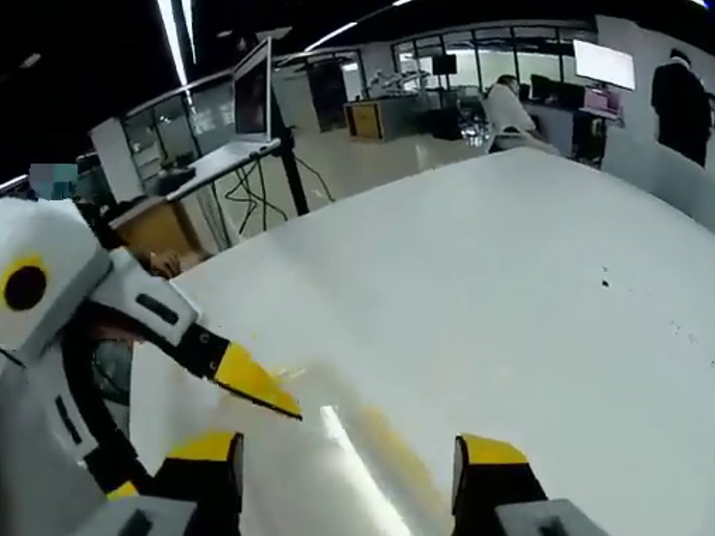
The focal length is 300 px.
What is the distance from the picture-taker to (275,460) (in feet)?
0.645

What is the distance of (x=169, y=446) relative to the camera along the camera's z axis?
20.6cm

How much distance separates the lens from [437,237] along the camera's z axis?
1.430 ft

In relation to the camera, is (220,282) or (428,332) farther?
(220,282)

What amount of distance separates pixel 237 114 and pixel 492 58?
4913 mm

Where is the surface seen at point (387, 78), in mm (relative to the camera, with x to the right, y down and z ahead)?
(513, -3129, 4145)

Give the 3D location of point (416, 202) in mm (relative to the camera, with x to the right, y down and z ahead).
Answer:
(114, -127, 556)

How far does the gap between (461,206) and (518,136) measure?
179.8 centimetres

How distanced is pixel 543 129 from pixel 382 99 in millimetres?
2224

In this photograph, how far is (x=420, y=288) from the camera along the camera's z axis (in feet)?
1.138

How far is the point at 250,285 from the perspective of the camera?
1.346ft

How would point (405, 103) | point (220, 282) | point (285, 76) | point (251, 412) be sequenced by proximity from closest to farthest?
point (251, 412) → point (220, 282) → point (405, 103) → point (285, 76)

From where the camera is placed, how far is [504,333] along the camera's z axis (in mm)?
269

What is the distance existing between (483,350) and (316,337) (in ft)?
0.562

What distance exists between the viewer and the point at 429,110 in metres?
4.137

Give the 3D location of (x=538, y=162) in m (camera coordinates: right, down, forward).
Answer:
(0.532, -0.319, 0.721)

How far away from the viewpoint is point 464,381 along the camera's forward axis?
23.4 cm

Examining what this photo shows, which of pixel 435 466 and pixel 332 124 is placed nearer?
pixel 435 466

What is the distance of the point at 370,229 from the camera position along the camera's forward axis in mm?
492

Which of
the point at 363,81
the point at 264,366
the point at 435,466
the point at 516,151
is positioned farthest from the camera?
the point at 363,81

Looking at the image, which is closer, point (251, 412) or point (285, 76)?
point (251, 412)

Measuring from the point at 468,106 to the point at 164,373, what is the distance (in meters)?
4.780

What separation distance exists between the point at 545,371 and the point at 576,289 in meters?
0.142
